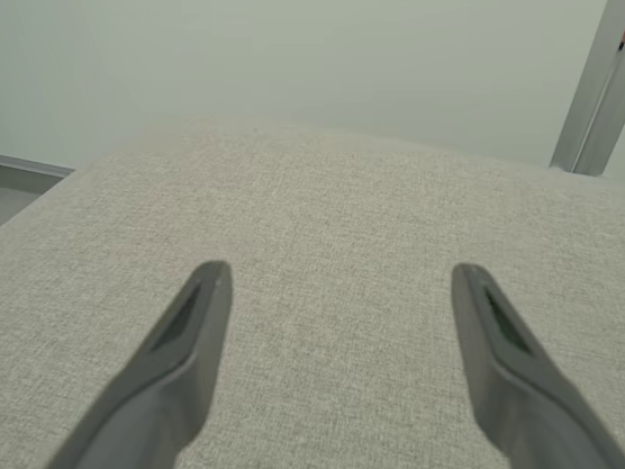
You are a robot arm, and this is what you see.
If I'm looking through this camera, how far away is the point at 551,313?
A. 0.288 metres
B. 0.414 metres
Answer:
A
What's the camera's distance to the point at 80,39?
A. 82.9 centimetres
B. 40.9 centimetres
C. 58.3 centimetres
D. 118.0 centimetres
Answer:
A
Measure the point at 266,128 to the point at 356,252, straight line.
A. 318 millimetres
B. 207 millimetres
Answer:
B
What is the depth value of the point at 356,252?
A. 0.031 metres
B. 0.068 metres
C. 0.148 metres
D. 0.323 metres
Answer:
D
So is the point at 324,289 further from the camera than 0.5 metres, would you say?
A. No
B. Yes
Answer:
A
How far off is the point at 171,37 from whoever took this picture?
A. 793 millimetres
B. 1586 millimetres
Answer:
A
